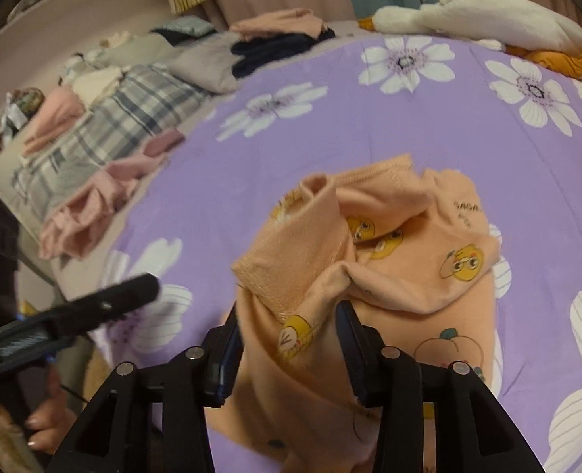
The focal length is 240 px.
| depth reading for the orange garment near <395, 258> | 14.2 cm |
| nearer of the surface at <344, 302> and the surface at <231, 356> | the surface at <231, 356> |
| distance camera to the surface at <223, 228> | 27.0 cm |
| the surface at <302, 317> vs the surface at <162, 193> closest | the surface at <302, 317> |
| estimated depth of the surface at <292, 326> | 10.4 cm |
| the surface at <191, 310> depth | 21.2 cm |
